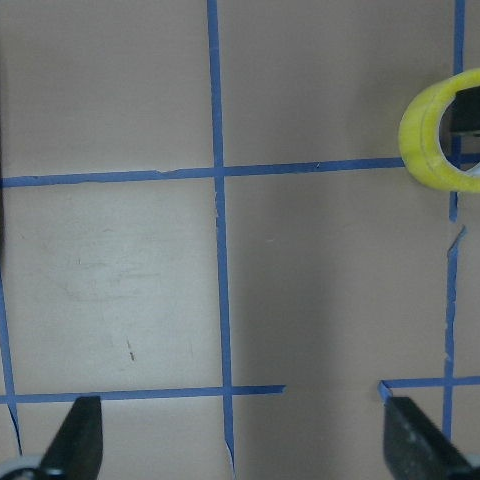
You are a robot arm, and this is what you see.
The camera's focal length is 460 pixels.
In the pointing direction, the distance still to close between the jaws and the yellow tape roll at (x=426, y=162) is 28 cm.
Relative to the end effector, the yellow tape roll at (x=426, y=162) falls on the right.
